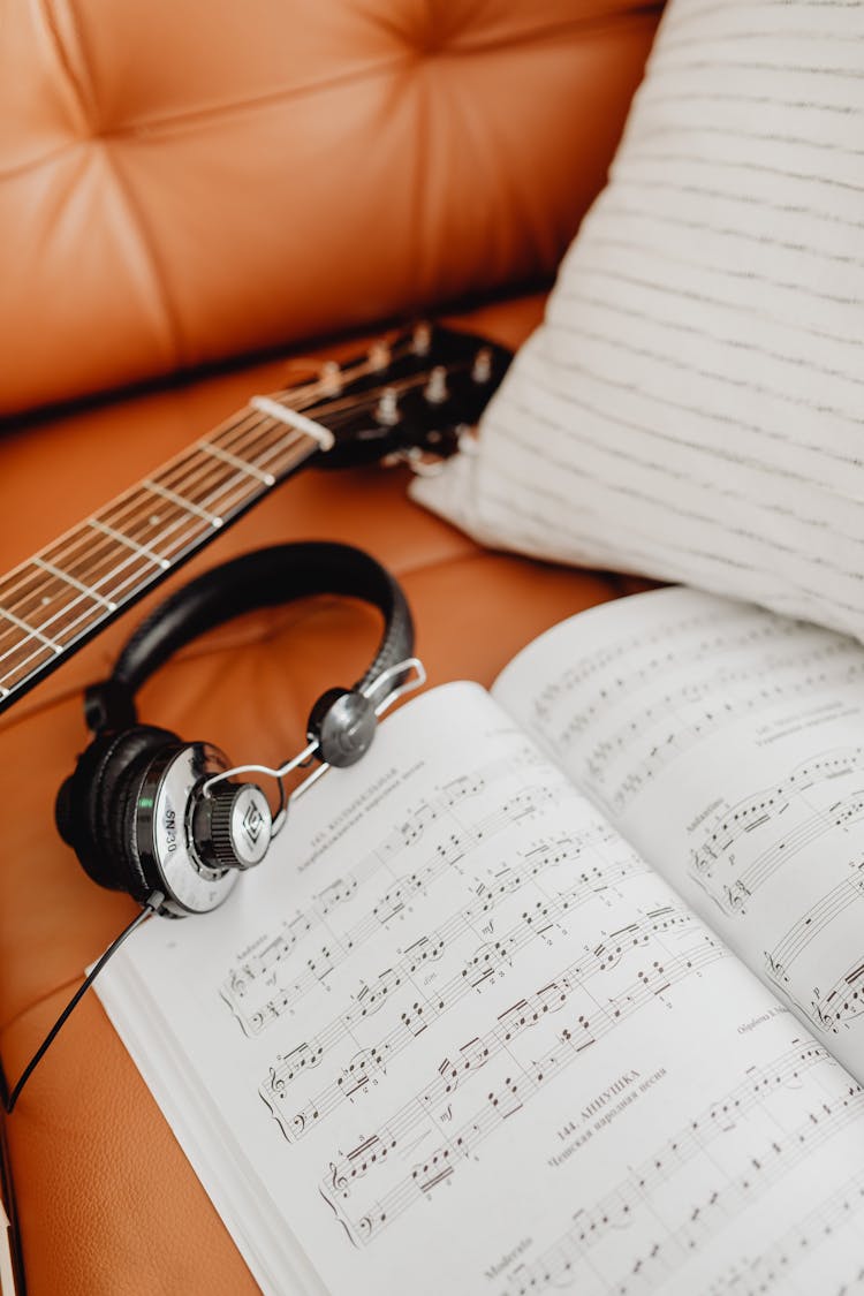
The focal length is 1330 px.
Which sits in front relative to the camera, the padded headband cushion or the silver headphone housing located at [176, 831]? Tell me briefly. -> Closer: the silver headphone housing
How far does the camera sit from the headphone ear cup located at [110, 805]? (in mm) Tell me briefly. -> Maybe 511 mm.
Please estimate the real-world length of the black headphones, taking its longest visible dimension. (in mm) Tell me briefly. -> Best guess, 166 mm.
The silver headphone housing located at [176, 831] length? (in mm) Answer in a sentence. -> I make the silver headphone housing located at [176, 831] about 63 mm.
